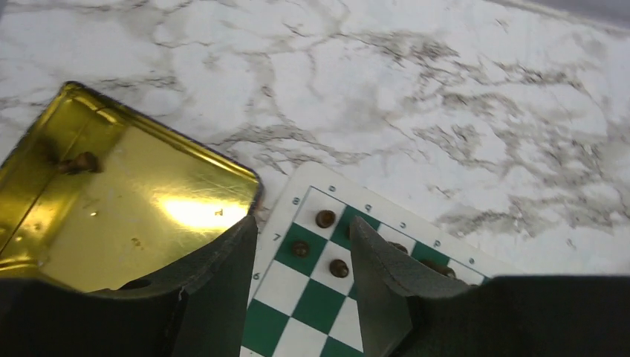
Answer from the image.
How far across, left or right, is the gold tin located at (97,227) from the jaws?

Roughly 18.0 cm left.

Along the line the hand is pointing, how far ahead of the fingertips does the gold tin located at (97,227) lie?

Approx. 6.6 cm.

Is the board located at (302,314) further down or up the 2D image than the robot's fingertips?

The board located at (302,314) is further down in the 2D image.

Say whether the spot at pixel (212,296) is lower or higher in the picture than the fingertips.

In the picture, the spot at pixel (212,296) appears lower than the fingertips.

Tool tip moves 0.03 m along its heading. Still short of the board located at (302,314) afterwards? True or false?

false

